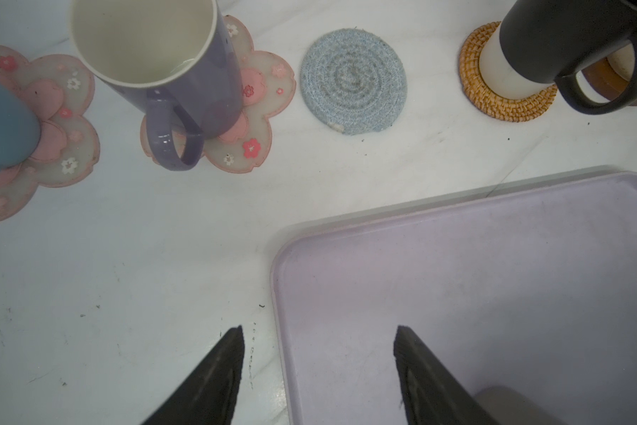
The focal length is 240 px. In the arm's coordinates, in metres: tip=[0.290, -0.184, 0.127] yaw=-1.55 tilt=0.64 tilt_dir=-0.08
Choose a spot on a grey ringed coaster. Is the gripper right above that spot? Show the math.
Grey ringed coaster: pixel (353, 81)
Going straight down, the gripper lands at: (311, 292)
Offset right in the picture ≈ 0.042 m
Offset up in the picture ≈ 0.188 m
Picture right, in the arm's axes = (cos(yaw), sin(yaw)) = (cos(-1.55), sin(-1.55)) = (0.021, -1.000)
Picture up, in the arm's axes = (-sin(yaw), cos(yaw)) = (1.000, 0.021)
Move = offset right * picture right + offset up * picture up = 0.042 * (0.021, -1.000) + 0.188 * (1.000, 0.021) = (0.189, -0.038) m
Target = tip + move = (0.290, -0.184) + (0.189, -0.038) = (0.479, -0.222) m
Length of the move = sqrt(0.189^2 + (-0.038)^2) = 0.193 m
Lined up (within 0.02 m)? 0.193 >= 0.02, so no
